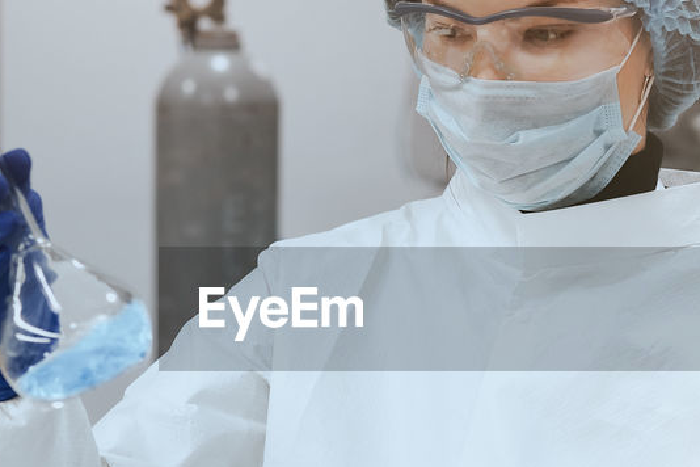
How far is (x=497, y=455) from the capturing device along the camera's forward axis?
973 mm

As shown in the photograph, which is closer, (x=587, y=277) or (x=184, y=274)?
(x=587, y=277)

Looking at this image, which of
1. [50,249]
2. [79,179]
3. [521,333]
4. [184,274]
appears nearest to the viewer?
[50,249]

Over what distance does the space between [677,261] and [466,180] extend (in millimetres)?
163

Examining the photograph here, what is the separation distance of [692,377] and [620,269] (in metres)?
0.11

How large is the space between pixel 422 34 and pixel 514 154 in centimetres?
12

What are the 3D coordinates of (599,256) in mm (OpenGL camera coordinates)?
(175, -16, -1040)

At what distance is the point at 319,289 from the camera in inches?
42.5

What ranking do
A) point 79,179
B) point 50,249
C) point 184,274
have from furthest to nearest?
point 79,179
point 184,274
point 50,249

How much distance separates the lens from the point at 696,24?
41.7 inches

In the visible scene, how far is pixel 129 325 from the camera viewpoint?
818mm

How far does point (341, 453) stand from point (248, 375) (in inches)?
3.7

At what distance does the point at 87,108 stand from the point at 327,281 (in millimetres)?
2010

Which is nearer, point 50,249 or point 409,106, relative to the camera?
point 50,249

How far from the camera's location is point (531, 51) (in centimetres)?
101

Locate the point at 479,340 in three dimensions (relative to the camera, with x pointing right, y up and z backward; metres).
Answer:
(0.09, -0.07, -1.03)

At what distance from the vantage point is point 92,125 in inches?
119

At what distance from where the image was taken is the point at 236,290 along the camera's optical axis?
1.07 m

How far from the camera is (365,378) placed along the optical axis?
3.39 ft

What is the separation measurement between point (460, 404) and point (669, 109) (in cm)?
29

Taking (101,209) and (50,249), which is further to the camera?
(101,209)

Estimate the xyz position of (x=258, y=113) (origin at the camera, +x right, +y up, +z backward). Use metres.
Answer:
(-0.15, 0.19, -2.44)

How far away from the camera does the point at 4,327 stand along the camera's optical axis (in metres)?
0.83
